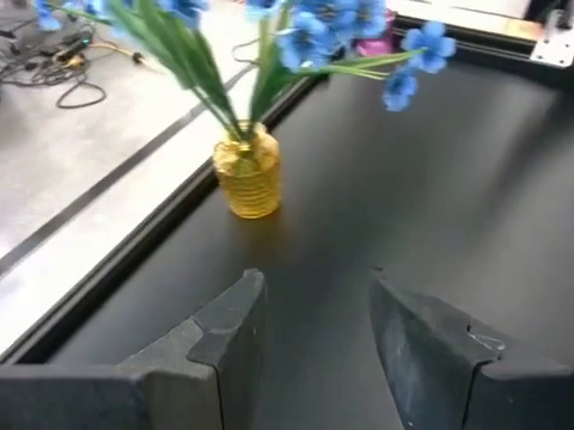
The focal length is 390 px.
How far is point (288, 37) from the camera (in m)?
0.219
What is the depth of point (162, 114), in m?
2.037
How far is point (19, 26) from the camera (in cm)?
257.9
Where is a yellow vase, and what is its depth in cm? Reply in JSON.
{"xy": [245, 160], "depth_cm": 39.7}
